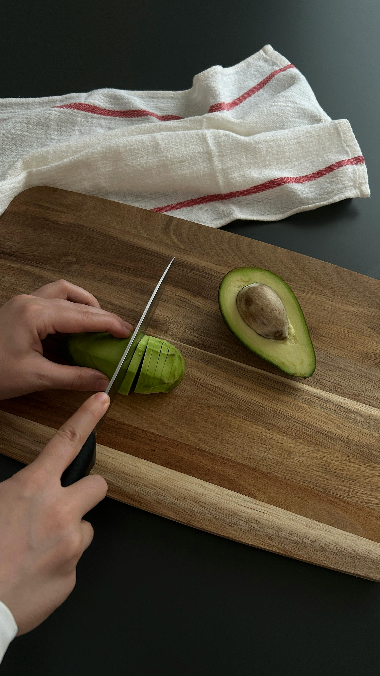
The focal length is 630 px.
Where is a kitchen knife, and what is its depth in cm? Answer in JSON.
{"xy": [113, 388], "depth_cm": 44.2}
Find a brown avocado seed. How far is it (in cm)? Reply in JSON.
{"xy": [263, 311], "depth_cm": 47.9}
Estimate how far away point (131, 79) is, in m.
0.70
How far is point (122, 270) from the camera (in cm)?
55.2
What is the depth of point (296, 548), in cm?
45.7
